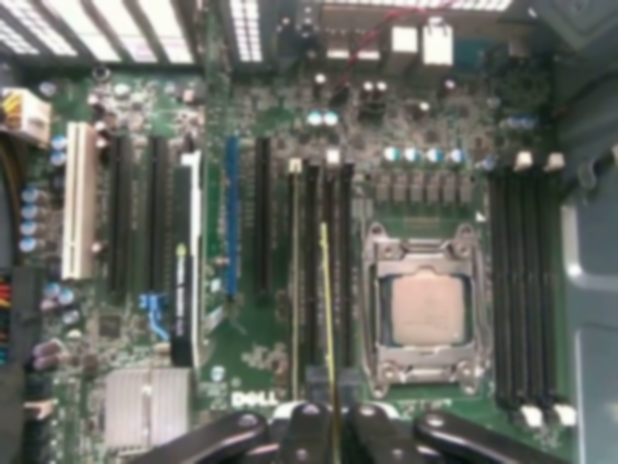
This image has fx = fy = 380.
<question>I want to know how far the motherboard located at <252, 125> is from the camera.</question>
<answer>The motherboard located at <252, 125> sits about 230 mm away.</answer>
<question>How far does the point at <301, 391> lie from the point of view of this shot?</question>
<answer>It's 219 mm away.</answer>
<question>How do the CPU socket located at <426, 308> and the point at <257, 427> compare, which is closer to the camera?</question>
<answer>That would be the point at <257, 427>.</answer>
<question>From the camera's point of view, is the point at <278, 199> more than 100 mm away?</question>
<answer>Yes.</answer>
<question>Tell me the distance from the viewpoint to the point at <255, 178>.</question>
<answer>I'd estimate 225 mm.</answer>
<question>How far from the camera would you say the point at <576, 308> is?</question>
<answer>Its depth is about 228 mm.</answer>
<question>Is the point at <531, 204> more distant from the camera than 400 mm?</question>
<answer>No.</answer>
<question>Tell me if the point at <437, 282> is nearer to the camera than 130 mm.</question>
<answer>No.</answer>
